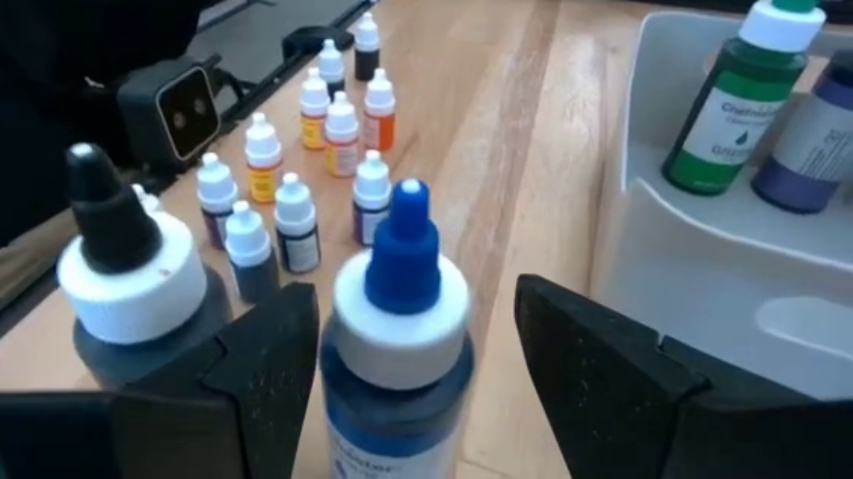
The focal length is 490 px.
To make the black-tipped bottle near (129,286)'s bounding box enclose the blue-tipped food coloring bottle near (400,312) as well, do you extend it on the right or left side? Return JSON.
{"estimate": "right"}
Does hugging the right side of the frame give more or less clearance from the black-tipped bottle near (129,286) than hugging the left side? Return JSON.
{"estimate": "more"}
